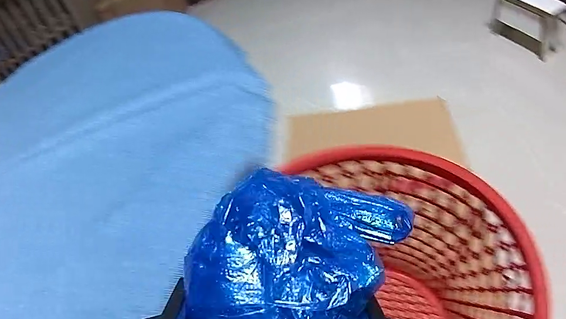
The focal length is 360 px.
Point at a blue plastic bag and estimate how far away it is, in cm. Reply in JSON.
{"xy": [284, 271], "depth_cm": 9.2}
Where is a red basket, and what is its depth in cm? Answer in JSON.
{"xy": [466, 279], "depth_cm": 25.8}
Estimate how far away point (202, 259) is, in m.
0.10
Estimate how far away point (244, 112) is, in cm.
28.0
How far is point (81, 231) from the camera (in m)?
0.23
